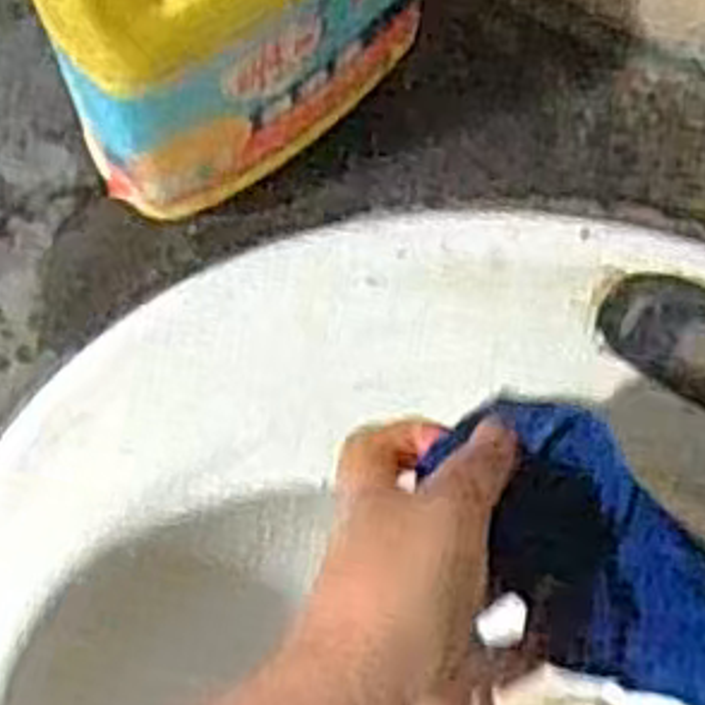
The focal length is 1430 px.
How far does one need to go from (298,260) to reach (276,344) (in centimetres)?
3.5

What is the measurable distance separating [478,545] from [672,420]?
16.0 cm

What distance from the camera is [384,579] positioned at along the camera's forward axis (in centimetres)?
41.3

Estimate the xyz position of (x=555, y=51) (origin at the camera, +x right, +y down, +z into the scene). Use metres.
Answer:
(0.088, -0.130, 0.610)

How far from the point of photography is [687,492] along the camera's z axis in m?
0.562

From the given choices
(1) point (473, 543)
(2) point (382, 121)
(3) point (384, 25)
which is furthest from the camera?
(2) point (382, 121)

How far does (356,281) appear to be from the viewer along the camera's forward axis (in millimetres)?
569

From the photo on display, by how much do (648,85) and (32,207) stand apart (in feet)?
0.877

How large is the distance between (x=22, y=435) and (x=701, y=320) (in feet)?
0.887

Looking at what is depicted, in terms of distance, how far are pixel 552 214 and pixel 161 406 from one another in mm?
177

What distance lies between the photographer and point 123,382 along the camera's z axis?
0.557 m

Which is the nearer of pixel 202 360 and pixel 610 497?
pixel 610 497

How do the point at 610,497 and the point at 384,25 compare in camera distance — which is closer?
the point at 610,497

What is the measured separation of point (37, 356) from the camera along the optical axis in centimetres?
57.5

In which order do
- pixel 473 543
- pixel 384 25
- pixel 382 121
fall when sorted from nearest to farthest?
pixel 473 543, pixel 384 25, pixel 382 121

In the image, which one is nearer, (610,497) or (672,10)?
(610,497)

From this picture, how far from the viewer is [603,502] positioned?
1.560 ft

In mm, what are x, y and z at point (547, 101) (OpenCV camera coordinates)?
(84, -107, 607)

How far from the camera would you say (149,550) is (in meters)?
0.554

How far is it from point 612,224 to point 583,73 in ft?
0.237

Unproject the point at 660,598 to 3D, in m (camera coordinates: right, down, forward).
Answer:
(0.098, 0.077, 0.465)

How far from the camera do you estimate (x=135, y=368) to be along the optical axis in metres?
0.558

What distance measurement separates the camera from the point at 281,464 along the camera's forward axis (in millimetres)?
563
